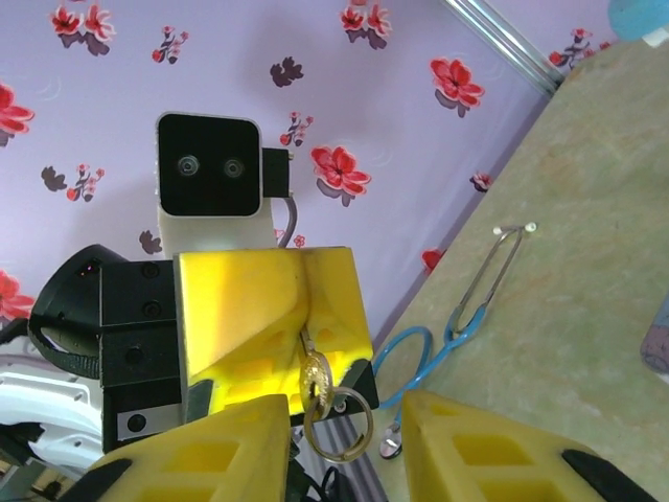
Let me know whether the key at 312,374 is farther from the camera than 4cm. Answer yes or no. Yes.
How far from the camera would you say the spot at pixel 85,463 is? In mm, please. ~380mm.
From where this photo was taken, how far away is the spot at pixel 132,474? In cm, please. ~6.0cm.
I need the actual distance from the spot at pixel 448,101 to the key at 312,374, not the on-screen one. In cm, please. ~75.6cm.
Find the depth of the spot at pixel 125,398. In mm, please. ~143mm.
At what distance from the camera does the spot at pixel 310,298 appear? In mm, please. ~90mm.
